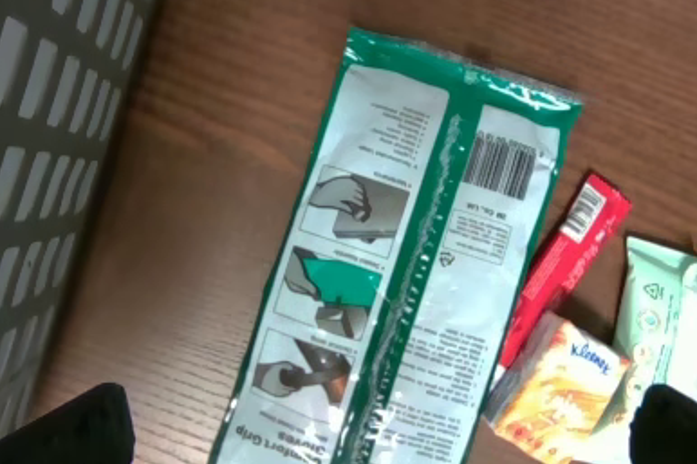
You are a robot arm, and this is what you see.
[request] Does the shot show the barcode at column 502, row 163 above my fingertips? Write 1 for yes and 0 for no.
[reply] 1
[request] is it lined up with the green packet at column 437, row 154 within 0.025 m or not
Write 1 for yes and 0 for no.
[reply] 0
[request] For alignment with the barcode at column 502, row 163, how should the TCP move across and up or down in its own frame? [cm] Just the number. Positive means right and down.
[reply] [6.8, 5.0]
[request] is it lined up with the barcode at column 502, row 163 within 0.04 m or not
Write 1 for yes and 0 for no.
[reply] 0
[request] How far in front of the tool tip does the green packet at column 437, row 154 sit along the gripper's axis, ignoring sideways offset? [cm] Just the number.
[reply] 23.5
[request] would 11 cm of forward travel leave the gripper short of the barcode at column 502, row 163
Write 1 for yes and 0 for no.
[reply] 1
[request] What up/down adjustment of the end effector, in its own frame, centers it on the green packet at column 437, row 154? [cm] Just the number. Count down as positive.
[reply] 4.5
